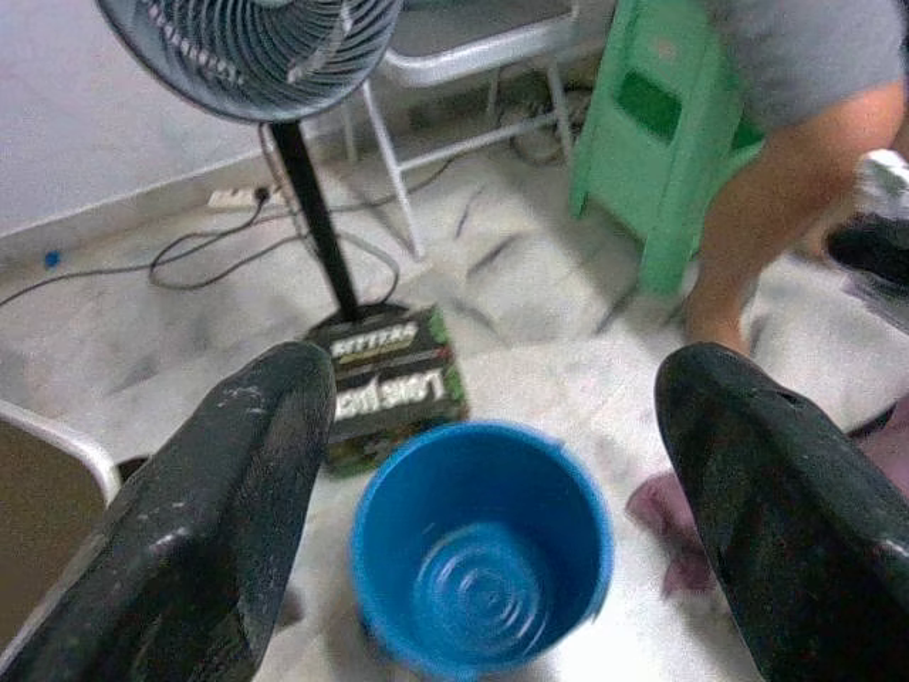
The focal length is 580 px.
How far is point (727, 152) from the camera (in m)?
0.882
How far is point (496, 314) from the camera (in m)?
1.064
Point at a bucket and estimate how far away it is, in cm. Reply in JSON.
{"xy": [485, 539], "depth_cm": 81.4}
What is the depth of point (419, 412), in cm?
79.9
